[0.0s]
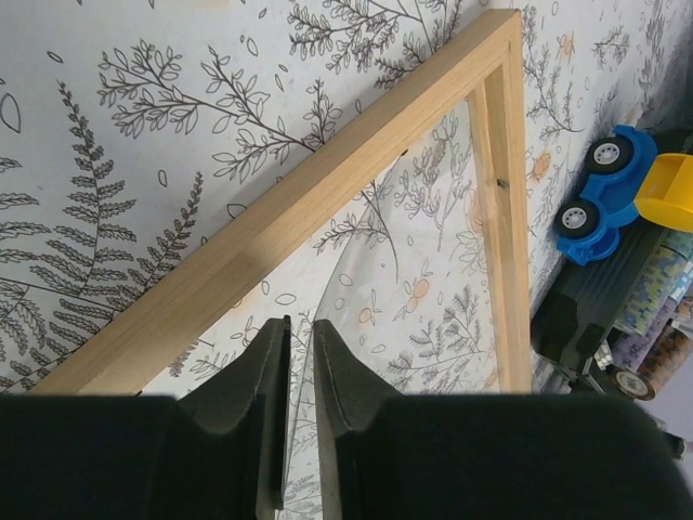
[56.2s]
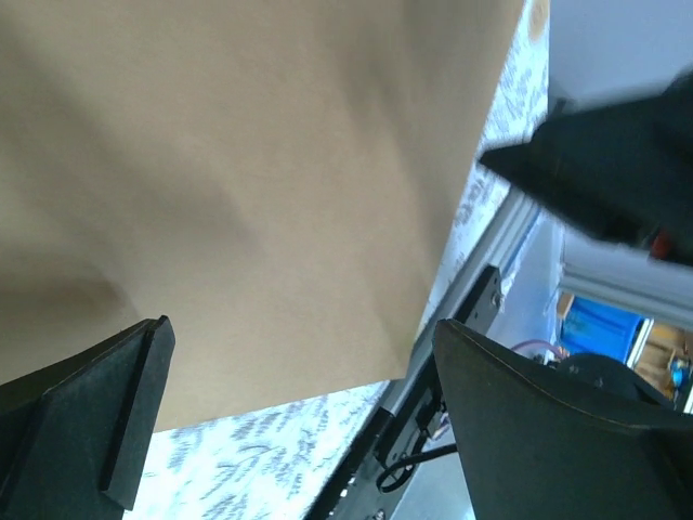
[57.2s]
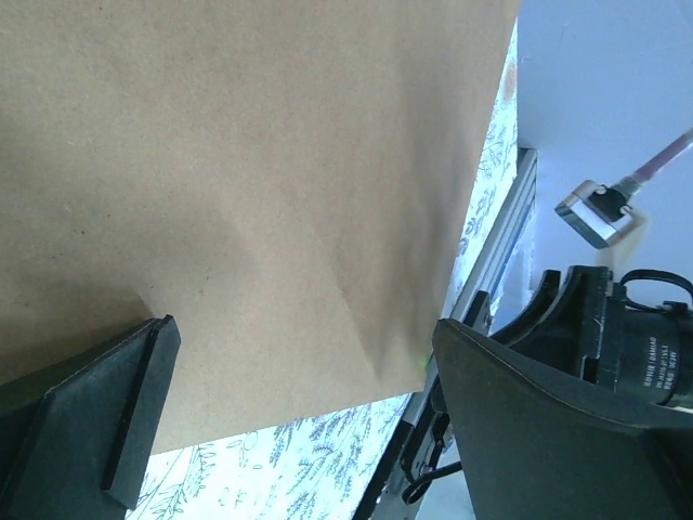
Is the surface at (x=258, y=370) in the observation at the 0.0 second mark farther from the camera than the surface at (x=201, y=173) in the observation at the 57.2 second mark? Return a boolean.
false

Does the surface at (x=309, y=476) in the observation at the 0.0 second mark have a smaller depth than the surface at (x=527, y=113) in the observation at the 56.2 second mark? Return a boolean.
true

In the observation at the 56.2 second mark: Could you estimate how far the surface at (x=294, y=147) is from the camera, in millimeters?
189 mm

